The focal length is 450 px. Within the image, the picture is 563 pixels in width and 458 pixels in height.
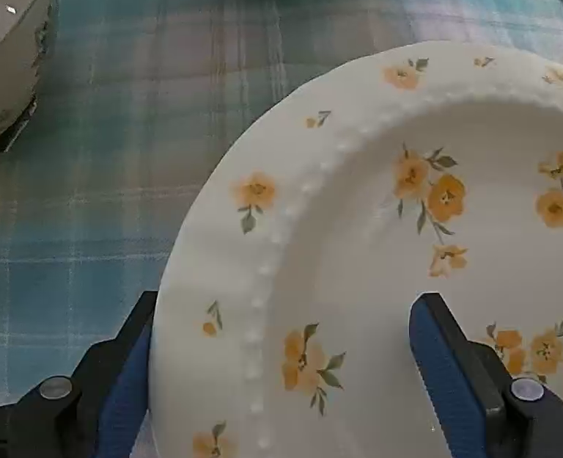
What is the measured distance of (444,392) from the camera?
0.293ft

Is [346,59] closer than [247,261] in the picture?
No

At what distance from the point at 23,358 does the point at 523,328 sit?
177 mm

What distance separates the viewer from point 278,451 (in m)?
0.094

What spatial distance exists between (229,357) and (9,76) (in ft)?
0.380

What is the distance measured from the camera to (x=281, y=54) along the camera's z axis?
0.197 m

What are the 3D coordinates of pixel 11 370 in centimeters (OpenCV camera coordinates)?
(-10.5, 5.8, 14.8)

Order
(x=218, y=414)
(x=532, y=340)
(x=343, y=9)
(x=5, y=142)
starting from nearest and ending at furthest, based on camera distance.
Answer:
(x=218, y=414) → (x=532, y=340) → (x=5, y=142) → (x=343, y=9)

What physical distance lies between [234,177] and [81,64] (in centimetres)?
13.1

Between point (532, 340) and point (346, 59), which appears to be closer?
point (532, 340)

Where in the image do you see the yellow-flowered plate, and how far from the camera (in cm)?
(441, 277), 13.1 cm

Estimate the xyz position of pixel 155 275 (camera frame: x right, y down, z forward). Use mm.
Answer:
(-47, 18, 163)

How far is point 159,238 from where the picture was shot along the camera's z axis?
0.168 meters

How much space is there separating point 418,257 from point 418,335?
2.8 centimetres

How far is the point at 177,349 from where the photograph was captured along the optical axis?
0.099 meters

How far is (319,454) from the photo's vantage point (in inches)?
4.12

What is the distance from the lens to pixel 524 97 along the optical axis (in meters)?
0.127

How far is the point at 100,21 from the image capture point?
7.90 inches
